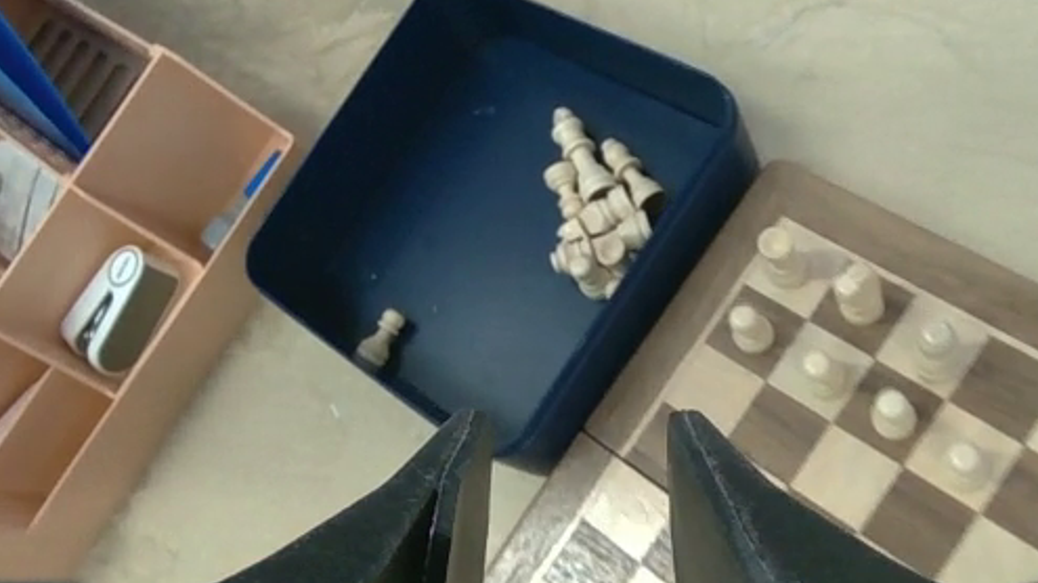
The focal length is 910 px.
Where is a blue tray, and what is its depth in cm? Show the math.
Position in the image: (412, 221)
Opposite edges: (383, 381), (618, 39)
Apparent span = sqrt((618 - 383)^2 + (381 - 39)^2) = 415 px
True span ≈ 19.9 cm
Depth = focal length * true span / apparent span = 910 * 19.9 / 415 = 43.6 cm
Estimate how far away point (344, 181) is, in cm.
46.7
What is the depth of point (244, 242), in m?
0.476
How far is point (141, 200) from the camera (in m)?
0.474
